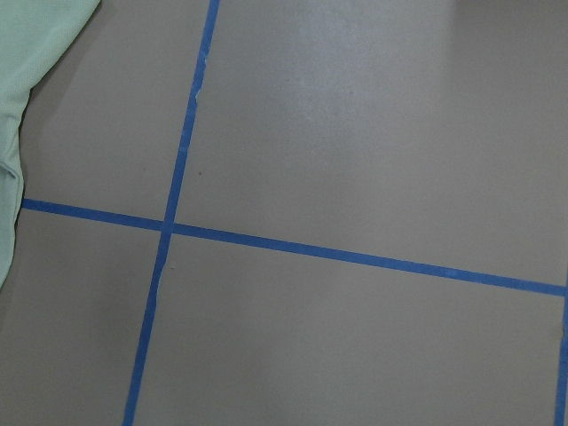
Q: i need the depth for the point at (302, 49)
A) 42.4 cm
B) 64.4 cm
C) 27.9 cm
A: A) 42.4 cm
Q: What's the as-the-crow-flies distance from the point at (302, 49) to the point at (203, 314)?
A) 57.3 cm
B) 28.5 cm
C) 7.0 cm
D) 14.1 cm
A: B) 28.5 cm
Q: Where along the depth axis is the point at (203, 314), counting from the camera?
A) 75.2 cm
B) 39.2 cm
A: B) 39.2 cm
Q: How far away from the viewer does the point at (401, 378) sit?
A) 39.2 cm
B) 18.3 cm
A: A) 39.2 cm
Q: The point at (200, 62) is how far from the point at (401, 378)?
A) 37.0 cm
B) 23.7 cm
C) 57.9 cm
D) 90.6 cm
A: A) 37.0 cm
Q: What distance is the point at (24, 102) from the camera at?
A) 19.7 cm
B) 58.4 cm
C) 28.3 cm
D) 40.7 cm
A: D) 40.7 cm
